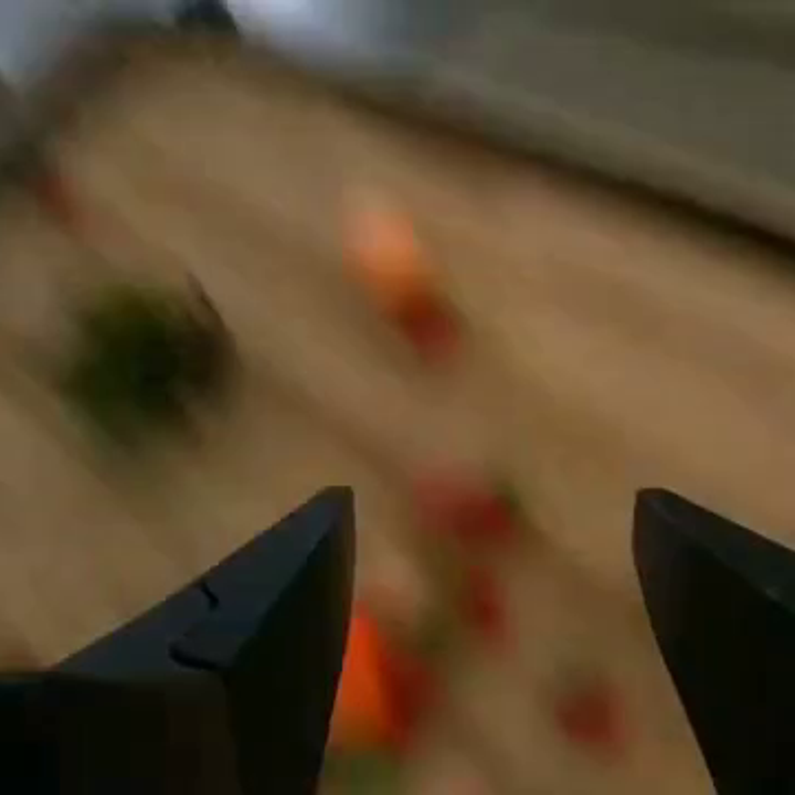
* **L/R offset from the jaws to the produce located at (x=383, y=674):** Left: 4.5cm.
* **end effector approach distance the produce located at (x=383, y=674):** 20.4cm.
